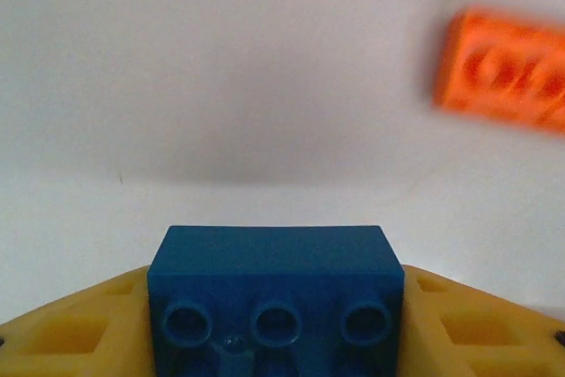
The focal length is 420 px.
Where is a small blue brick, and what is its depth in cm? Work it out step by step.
Position in the image: (261, 308)
Opposite edges: (150, 308), (400, 308)
Apparent size = 400 - 150 = 250 px
Actual size: about 4.5 cm
Distance = focal length * actual size / apparent size = 420 * 4.5 / 250 = 7.6 cm
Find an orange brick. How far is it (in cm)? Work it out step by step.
Position in the image: (518, 71)
Opposite edges: (521, 124), (542, 25)
Apparent size = sqrt((542 - 521)^2 + (124 - 25)^2) = 101 px
Actual size: about 3.1 cm
Distance = focal length * actual size / apparent size = 420 * 3.1 / 101 = 12.9 cm
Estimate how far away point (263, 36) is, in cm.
13.8
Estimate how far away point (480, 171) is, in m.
0.144
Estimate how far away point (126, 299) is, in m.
0.076
